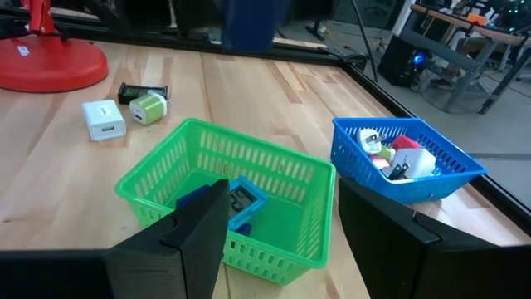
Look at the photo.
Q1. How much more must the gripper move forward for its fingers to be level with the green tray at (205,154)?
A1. 16.7 centimeters

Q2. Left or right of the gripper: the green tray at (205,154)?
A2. left

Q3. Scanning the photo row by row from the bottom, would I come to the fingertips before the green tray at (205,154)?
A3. yes

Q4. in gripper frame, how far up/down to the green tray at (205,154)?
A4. 5.1 centimeters down

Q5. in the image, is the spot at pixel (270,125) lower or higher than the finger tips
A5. higher

